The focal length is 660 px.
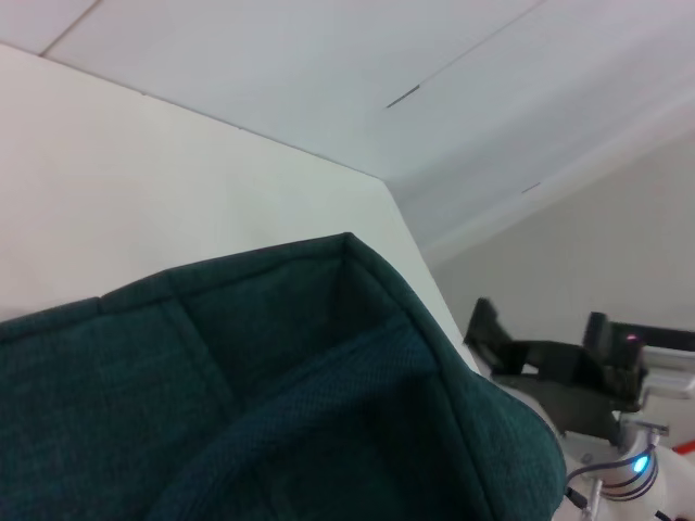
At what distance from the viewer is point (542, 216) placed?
153.5cm

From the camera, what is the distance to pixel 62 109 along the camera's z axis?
44.0 cm

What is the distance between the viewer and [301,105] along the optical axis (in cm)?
65.6

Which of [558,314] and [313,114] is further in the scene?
[558,314]

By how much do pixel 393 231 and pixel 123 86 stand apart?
0.47m

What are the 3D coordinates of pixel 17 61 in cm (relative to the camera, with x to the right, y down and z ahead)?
(-20.5, -12.9, 42.5)

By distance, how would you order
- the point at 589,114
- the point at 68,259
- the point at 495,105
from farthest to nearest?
the point at 589,114
the point at 495,105
the point at 68,259

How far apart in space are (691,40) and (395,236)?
1.538 ft

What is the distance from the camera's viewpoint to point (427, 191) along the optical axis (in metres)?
1.09

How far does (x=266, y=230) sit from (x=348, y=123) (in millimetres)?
201

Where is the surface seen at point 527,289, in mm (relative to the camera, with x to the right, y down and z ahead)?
(447, 60, 1595)

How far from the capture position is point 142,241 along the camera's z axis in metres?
0.45

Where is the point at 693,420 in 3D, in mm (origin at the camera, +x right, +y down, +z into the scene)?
(867, 386, 1643)

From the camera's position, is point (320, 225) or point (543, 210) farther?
point (543, 210)

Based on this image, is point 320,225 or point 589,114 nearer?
point 320,225

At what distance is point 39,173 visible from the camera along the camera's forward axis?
395 millimetres

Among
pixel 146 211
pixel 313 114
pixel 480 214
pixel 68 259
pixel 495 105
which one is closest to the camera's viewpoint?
pixel 68 259

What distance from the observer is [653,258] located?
1487 mm

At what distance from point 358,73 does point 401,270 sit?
29.6cm

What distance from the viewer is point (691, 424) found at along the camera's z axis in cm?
164.7

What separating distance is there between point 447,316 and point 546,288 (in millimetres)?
738

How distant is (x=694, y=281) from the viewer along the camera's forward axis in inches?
58.21

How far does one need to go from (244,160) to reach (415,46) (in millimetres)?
196
